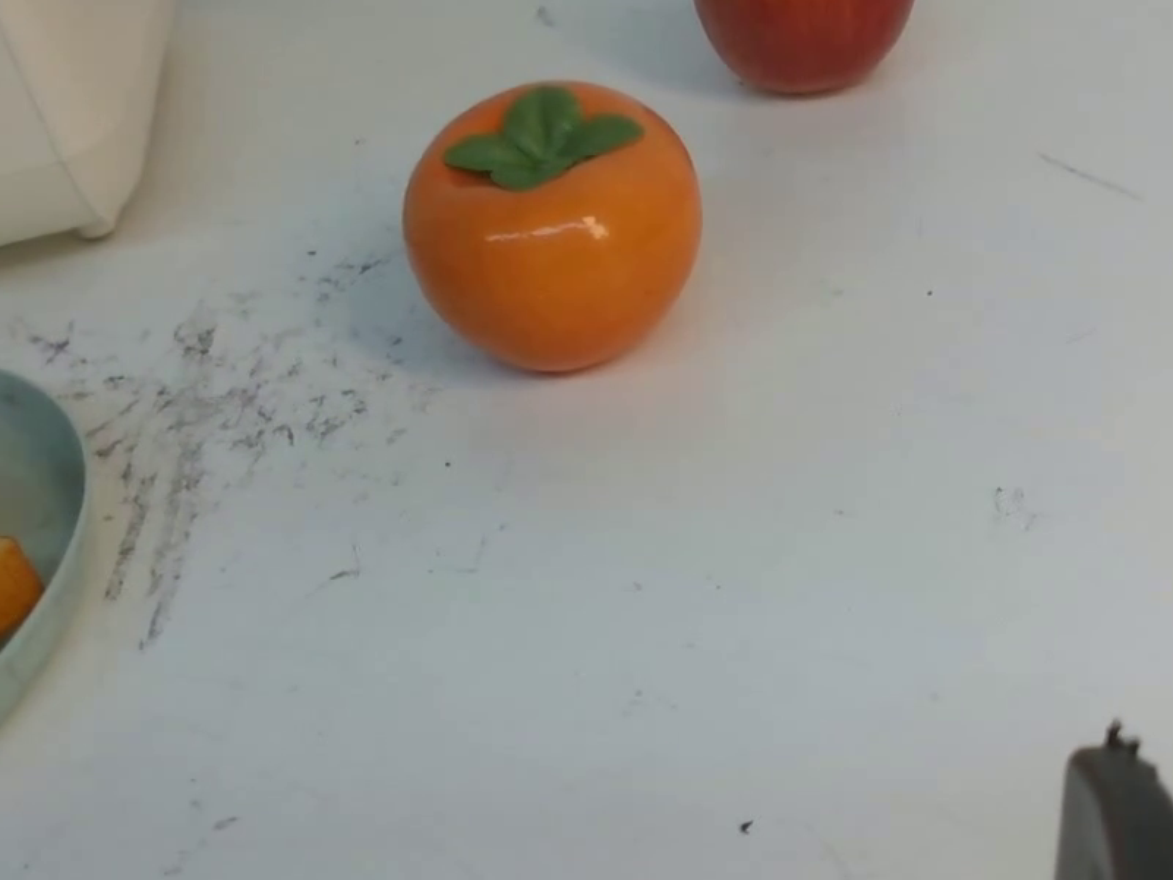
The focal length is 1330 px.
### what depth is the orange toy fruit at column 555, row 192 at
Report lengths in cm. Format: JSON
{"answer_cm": 34.3}

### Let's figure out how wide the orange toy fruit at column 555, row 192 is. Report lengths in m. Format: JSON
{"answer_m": 0.081}

